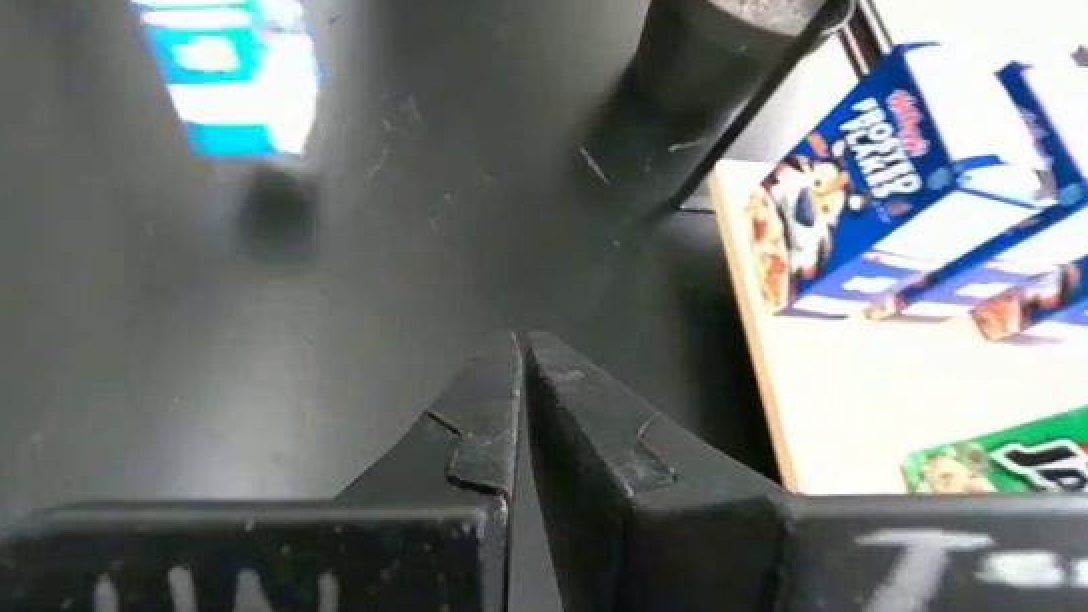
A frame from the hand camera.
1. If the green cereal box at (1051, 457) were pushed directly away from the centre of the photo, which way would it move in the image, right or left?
Right
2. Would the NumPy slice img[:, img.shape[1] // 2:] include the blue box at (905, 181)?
Yes
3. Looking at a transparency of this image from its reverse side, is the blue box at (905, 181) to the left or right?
Left
